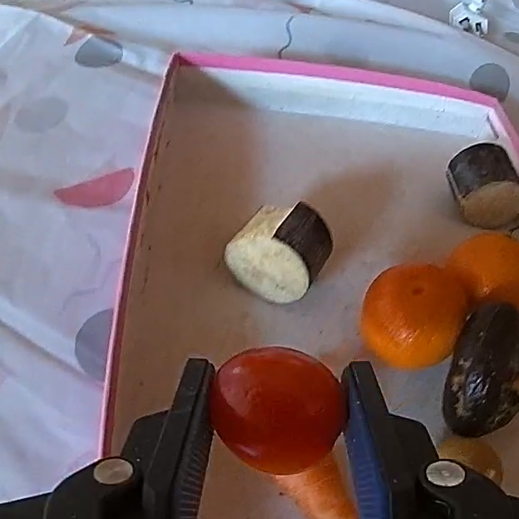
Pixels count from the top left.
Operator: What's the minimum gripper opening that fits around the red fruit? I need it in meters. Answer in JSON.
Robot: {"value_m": 0.028}
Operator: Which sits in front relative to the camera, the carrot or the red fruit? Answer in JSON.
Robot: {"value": "red fruit"}
